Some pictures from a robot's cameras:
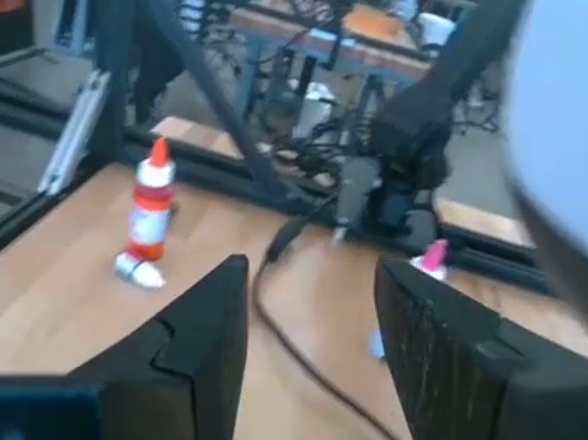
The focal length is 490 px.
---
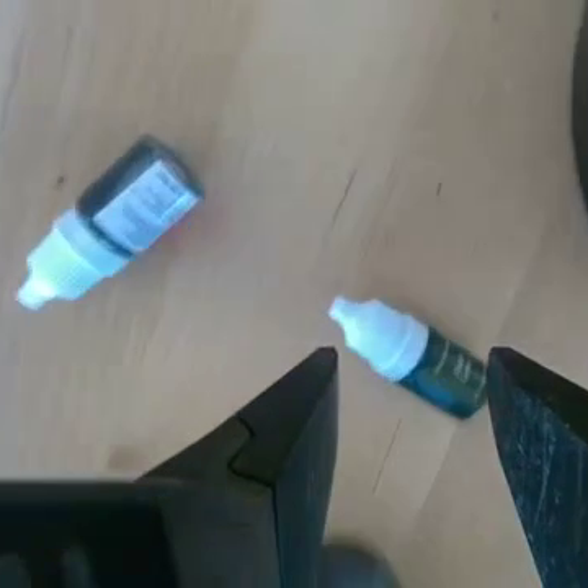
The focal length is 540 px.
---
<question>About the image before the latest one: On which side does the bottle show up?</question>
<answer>Left</answer>
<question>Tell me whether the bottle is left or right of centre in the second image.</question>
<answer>Left</answer>
